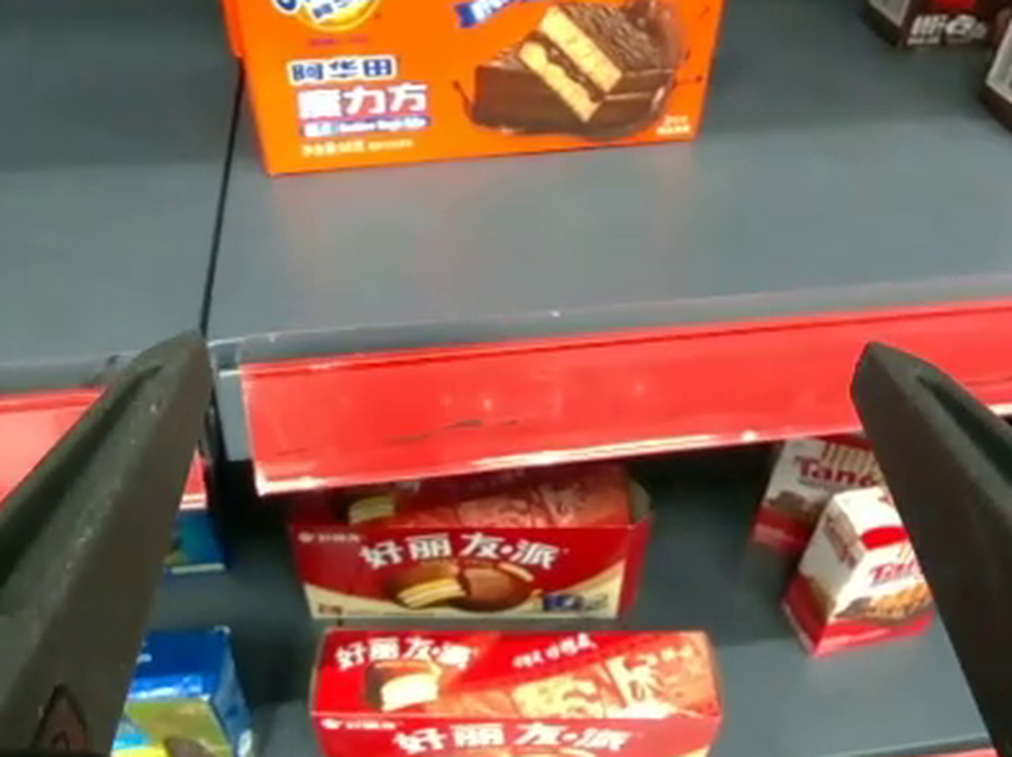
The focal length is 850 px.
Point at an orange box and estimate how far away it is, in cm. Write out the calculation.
Position in the image: (480, 34)
Opposite edges: (235, 48), (714, 48)
Apparent size = 714 - 235 = 479 px
Physical size ≈ 16.2 cm
Distance = focal length × physical size / apparent size = 850 × 16.2 / 479 = 28.7 cm
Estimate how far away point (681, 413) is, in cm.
25.7
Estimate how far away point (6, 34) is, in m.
0.397
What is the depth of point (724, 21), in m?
0.403
